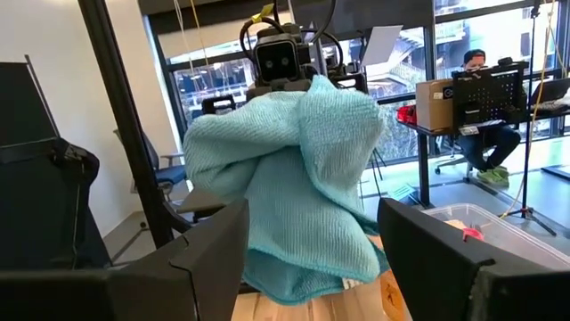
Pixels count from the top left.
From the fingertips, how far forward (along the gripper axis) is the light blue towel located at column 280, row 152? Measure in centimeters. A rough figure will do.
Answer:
7 cm
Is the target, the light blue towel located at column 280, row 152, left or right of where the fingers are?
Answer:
Left
